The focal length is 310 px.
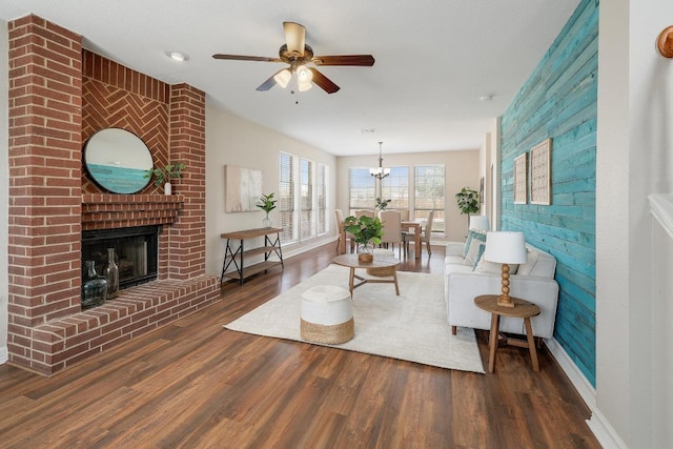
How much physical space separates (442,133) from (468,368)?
4.96m

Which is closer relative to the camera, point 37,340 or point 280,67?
point 37,340

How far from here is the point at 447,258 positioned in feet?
14.1

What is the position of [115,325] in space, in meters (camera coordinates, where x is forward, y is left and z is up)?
(2.67, 1.88, -0.86)

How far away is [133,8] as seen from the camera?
7.33 ft

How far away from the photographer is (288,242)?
691 centimetres

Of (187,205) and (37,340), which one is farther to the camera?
(187,205)

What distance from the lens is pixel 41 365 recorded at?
2.27 m

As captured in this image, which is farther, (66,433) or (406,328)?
(406,328)

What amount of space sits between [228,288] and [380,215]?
131 inches

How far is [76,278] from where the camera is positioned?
2.64 m

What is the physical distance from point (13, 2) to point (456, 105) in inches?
180

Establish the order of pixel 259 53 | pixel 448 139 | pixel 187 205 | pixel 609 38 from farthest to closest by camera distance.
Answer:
pixel 448 139 → pixel 187 205 → pixel 259 53 → pixel 609 38

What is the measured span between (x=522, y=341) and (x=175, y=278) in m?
3.76

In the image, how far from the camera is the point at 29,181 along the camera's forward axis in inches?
92.2

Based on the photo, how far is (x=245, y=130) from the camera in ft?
17.5

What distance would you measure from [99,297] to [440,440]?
121 inches

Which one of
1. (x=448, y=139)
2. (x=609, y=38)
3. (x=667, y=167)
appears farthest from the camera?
(x=448, y=139)

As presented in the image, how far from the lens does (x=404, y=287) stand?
4.37m

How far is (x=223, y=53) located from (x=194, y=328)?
8.67 feet

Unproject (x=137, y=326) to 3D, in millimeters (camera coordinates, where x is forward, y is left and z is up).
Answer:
(2869, 1818, -930)

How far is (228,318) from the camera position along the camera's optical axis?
3320 millimetres

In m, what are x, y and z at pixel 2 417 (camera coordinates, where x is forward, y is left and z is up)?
(1.79, 1.90, -1.10)
